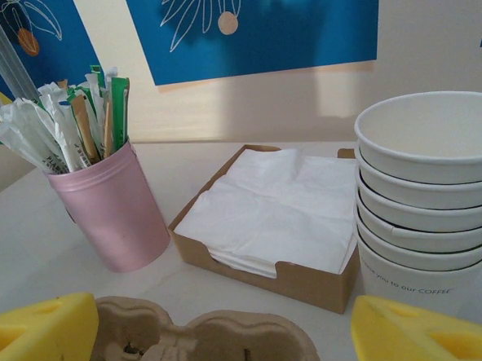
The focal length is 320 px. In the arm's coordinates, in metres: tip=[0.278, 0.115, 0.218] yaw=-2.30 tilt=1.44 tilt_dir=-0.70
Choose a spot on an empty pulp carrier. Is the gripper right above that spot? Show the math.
Empty pulp carrier: pixel (148, 334)
Spot straight below the gripper: below the picture
Offset right in the picture ~ -0.100 m
Offset up in the picture ~ 0.097 m
Picture right, in the arm's axes = (cos(yaw), sin(yaw)) = (cos(-2.30), sin(-2.30)) = (-0.666, -0.746)
Picture up, in the arm's axes = (-sin(yaw), cos(yaw)) = (0.746, -0.666)
Move = offset right * picture right + offset up * picture up = -0.100 * (-0.666, -0.746) + 0.097 * (0.746, -0.666) = (0.139, 0.010) m
New position = tip + move = (0.278, 0.115) + (0.139, 0.010) = (0.417, 0.125) m
Length of the move = sqrt(0.139**2 + 0.010**2) = 0.139 m
Lined up (within 0.02 m)? 0.139 >= 0.02, so no
